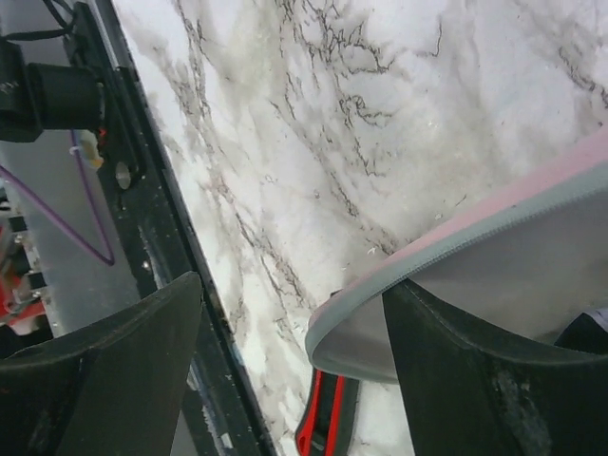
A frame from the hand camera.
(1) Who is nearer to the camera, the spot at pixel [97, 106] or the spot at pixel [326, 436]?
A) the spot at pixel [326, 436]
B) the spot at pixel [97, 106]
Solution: A
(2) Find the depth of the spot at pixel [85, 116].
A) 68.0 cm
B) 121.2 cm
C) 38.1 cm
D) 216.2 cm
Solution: C
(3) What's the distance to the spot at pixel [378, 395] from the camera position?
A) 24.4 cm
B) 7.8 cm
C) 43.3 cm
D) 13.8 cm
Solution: A
